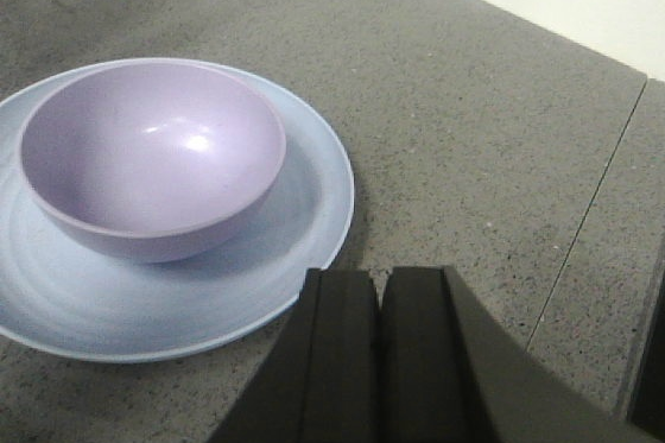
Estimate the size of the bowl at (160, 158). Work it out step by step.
Physical size ≈ 12.9 cm
Edge pixels: (32, 194), (282, 124)
Size in pixels = sqrt((282 - 32)^2 + (194 - 124)^2) = 260 px
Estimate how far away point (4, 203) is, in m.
0.331
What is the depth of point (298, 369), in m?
0.082
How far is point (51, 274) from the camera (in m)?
0.306
